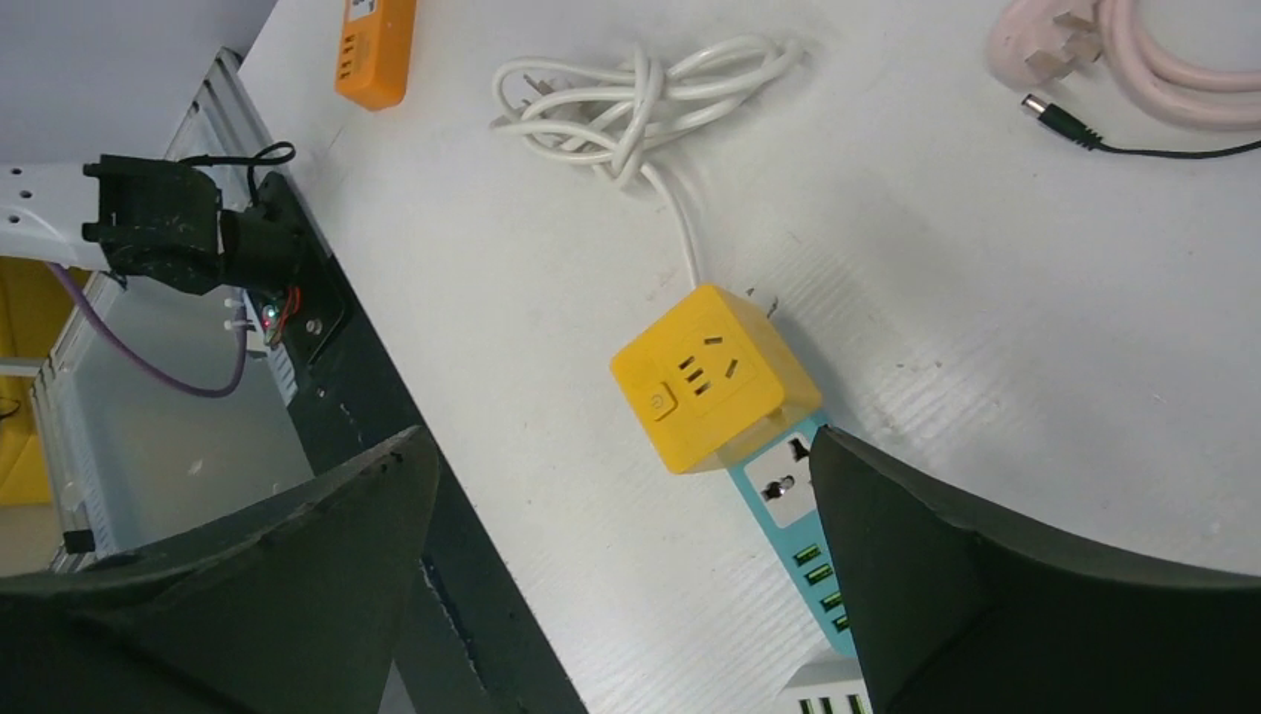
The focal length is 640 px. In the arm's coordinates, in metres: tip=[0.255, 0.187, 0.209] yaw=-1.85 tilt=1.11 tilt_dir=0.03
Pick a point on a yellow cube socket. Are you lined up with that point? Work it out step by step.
Yellow cube socket: pixel (720, 390)
Where the gripper would land if lowered vertically: (833, 446)
Error right in the picture ≈ -0.021 m
Error up in the picture ≈ 0.021 m
Picture right, in the arm's axes = (cos(yaw), sin(yaw)) = (cos(-1.85), sin(-1.85)) = (-0.276, -0.961)
Picture up, in the arm's axes = (-sin(yaw), cos(yaw)) = (0.961, -0.276)
Move = error right × picture right + error up × picture up = -0.021 × (-0.276, -0.961) + 0.021 × (0.961, -0.276) = (0.026, 0.014) m
Target = tip + move = (0.255, 0.187) + (0.026, 0.014) = (0.281, 0.201) m
Length of the move = √(0.026² + 0.014²) = 0.030 m
Lined up (within 0.02 m)? 0.030 ≥ 0.02, so no
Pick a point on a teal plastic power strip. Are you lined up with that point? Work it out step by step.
Teal plastic power strip: pixel (772, 475)
Where the gripper would land if lowered vertically: (833, 446)
Error right in the picture ≈ -0.021 m
Error up in the picture ≈ -0.013 m
Picture right, in the arm's axes = (cos(yaw), sin(yaw)) = (cos(-1.85), sin(-1.85)) = (-0.276, -0.961)
Picture up, in the arm's axes = (-sin(yaw), cos(yaw)) = (0.961, -0.276)
Move = error right × picture right + error up × picture up = -0.021 × (-0.276, -0.961) + (-0.013) × (0.961, -0.276) = (-0.007, 0.024) m
Target = tip + move = (0.255, 0.187) + (-0.007, 0.024) = (0.248, 0.211) m
Length of the move = √((-0.007)² + 0.024²) = 0.025 m
Lined up (within 0.02 m)? 0.025 ≥ 0.02, so no
